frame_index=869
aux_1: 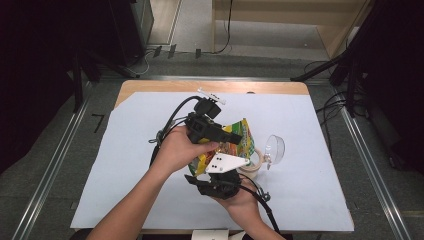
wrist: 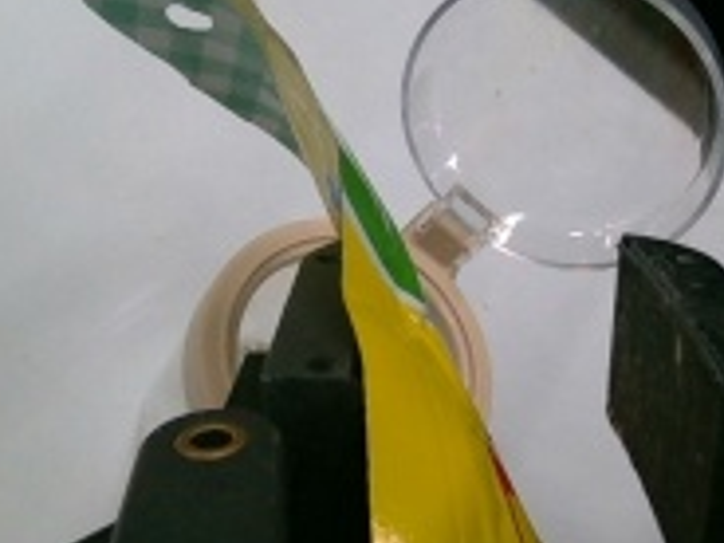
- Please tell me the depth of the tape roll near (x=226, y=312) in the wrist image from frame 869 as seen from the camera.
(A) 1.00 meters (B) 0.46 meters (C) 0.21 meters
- C
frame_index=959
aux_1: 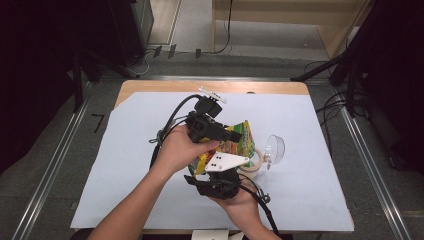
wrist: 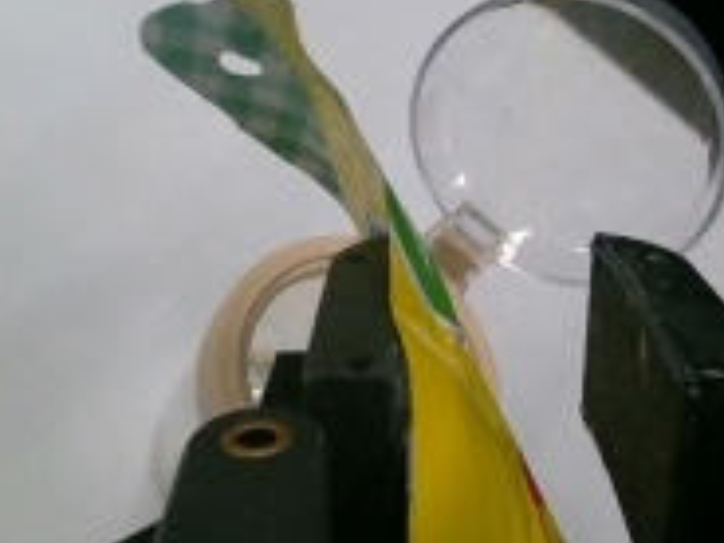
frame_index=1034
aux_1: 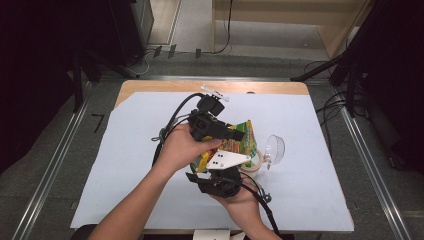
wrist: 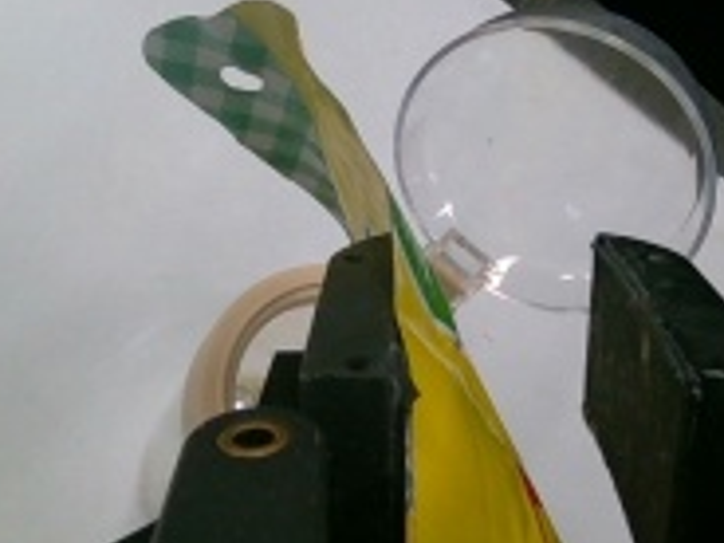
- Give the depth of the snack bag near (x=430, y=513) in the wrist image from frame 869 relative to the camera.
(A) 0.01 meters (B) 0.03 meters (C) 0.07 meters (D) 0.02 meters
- C
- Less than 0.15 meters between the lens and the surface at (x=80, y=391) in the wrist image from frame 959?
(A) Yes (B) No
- B
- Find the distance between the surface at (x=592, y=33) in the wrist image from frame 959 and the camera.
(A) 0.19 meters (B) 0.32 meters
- A
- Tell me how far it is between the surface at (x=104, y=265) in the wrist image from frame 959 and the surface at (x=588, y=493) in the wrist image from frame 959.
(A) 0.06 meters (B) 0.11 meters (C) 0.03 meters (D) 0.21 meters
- D
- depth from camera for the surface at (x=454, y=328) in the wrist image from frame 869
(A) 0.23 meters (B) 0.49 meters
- A
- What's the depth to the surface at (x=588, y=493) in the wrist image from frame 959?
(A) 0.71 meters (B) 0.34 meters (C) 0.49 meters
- B
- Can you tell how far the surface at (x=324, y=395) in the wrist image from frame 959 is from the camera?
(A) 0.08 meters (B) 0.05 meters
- A
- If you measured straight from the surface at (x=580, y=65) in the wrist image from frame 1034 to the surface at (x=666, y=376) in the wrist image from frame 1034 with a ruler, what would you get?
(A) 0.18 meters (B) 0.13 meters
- B
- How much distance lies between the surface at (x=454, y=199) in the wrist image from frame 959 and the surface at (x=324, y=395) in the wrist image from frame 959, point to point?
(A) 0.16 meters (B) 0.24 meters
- A
